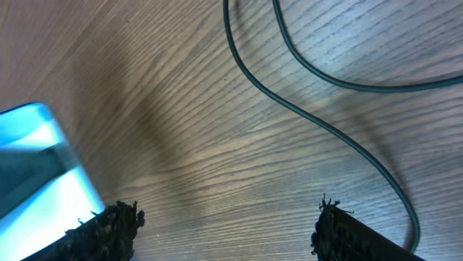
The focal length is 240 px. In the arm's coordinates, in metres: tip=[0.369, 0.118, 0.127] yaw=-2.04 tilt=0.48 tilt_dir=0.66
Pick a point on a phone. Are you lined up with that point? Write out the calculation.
Phone: at (51, 199)
Where the gripper would land: (294, 137)
Offset right in the image ≈ -0.150 m
Offset up in the image ≈ -0.034 m
Image right, in the arm's axes = (cos(yaw), sin(yaw)) = (cos(-2.04), sin(-2.04)) = (-0.452, -0.892)
Image up, in the arm's axes = (-sin(yaw), cos(yaw)) = (0.892, -0.452)
Move = offset right × image right + offset up × image up = -0.150 × (-0.452, -0.892) + (-0.034) × (0.892, -0.452) = (0.037, 0.149) m
New position = tip + move = (0.369, 0.118) + (0.037, 0.149) = (0.406, 0.267) m
Distance to move = √(0.037² + 0.149²) = 0.154 m
Lined up (within 0.02 m)? 0.154 ≥ 0.02, so no
